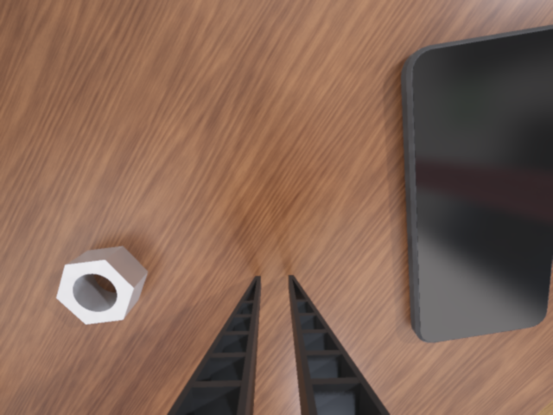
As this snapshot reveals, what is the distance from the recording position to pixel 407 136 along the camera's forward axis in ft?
0.42

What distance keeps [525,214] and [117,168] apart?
20.3cm

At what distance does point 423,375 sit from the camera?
0.17m

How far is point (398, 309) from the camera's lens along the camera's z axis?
160mm

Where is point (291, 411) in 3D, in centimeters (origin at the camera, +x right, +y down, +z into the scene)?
(1.0, 12.9, 17.7)

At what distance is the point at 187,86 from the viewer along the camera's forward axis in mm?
126

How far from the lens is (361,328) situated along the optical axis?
0.16 m

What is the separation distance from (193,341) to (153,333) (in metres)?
0.02

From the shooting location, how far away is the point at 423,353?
168 millimetres

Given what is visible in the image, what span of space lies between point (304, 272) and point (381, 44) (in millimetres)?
116

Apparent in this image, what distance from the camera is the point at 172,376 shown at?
167 millimetres

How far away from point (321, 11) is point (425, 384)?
0.709 feet

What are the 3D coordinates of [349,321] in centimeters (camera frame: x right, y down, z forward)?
(4.2, 6.6, 16.1)

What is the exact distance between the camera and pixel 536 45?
11.9 cm
